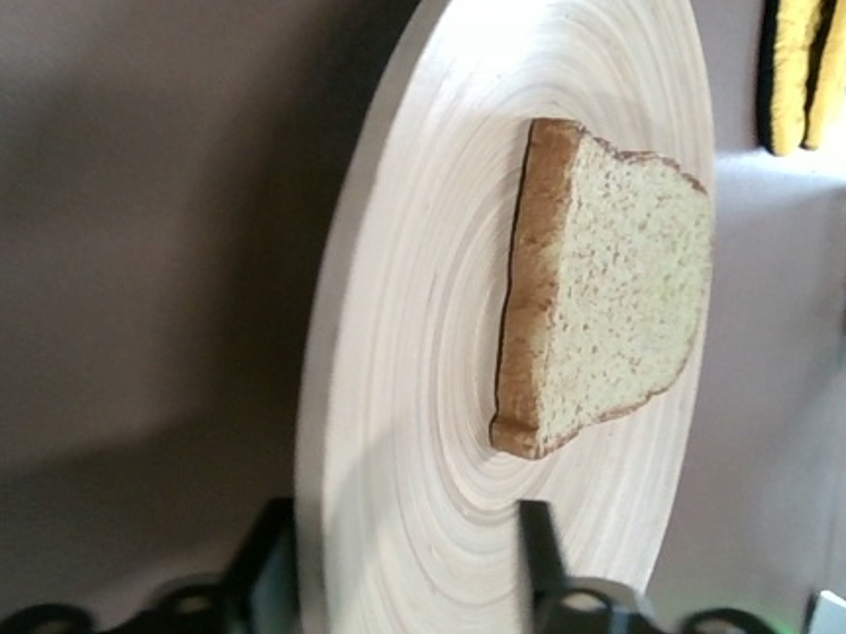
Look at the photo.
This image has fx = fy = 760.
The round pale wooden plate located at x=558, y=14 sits 179 mm from the gripper's fingertips.
